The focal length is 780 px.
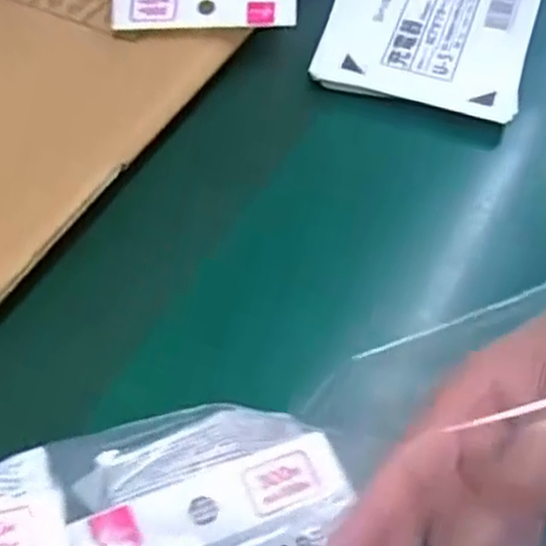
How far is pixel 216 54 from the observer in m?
0.436

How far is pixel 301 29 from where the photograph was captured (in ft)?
1.425

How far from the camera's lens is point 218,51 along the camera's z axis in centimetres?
43.5

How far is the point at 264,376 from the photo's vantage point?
0.481 metres

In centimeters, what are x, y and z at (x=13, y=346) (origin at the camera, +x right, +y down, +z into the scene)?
(-14.2, 4.1, 42.3)

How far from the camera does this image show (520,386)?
0.248 metres

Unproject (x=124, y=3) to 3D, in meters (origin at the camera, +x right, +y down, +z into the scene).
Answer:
(-0.081, -0.144, 0.434)

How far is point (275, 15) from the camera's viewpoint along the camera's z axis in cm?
43.0

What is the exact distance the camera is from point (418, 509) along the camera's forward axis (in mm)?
256

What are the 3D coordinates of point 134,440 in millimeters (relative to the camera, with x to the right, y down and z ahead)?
(-51, 62, 281)

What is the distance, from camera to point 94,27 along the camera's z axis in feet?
1.457

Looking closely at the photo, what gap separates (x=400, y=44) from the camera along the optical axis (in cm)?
45.7
